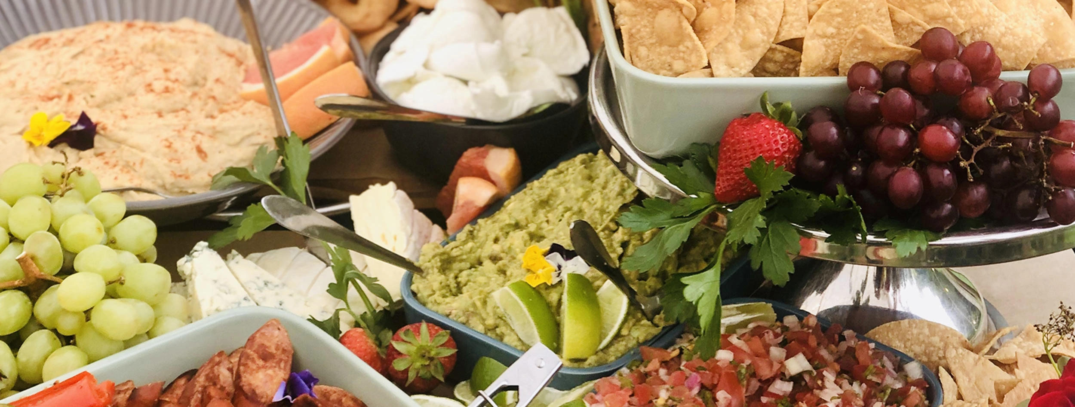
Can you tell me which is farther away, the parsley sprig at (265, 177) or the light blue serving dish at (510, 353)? parsley sprig
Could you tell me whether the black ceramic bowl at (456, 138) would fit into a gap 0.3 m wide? Yes
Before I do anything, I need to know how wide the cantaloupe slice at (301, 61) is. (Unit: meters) 0.034
